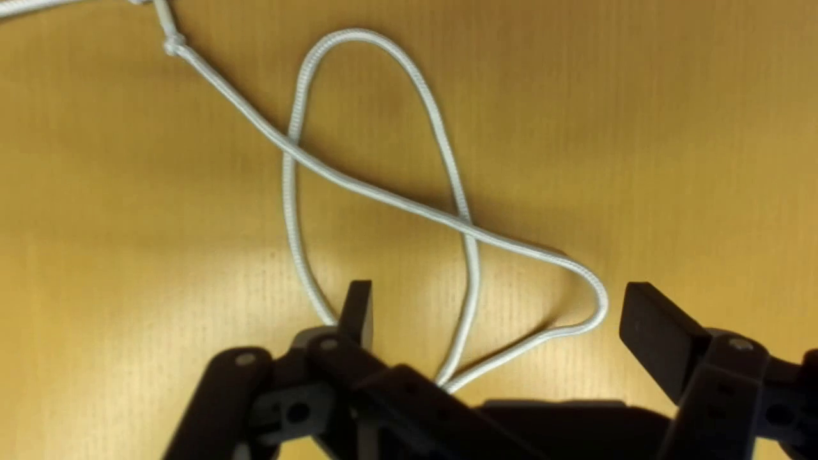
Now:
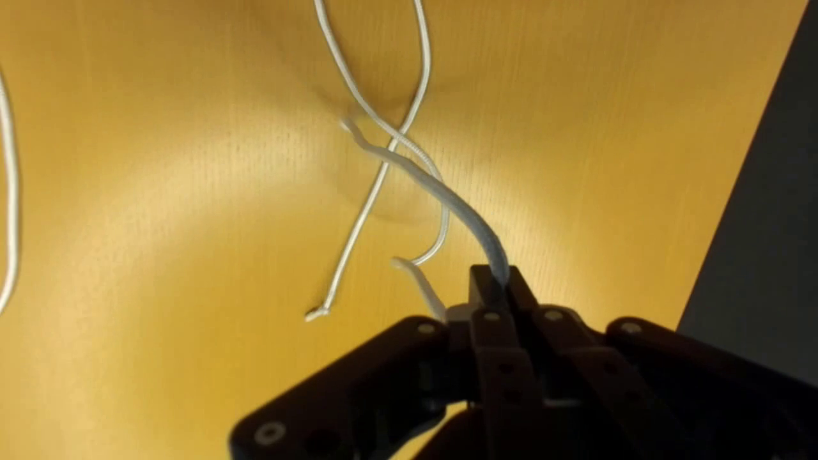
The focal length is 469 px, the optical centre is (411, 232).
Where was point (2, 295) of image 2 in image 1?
out of view
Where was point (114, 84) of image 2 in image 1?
[66, 359]
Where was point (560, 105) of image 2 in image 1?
[713, 315]
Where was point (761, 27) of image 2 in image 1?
out of view
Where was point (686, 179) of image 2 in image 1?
out of view
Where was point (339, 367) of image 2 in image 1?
on the gripper
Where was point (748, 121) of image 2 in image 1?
out of view
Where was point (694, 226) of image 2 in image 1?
out of view
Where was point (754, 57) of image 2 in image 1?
out of view
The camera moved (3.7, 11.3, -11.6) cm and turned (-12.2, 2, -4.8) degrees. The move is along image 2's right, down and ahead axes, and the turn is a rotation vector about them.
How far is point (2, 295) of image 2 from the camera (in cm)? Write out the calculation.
Same point in image 1: out of view, so can't triangulate
Depth ≈ 40.6 cm
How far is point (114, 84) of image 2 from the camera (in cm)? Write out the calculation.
Same point in image 1: (66, 359)
Lens distortion: small
Without the rotation = (66, 359) rotated by (12.2, -2, 4.8) degrees = (45, 229)
Shift in y = 229 − 84 = 145 px
Pixels from centre = 229 − 232 = -3 px
Depth = (focal length × move down − pixels from centre × move ahead) ÷ shift = (469 × 11.3 − (-3) × (-11.6)) ÷ 145 = (5299.7 − 34.8) ÷ 145 = 5264.9 ÷ 145 = 36.3 cm
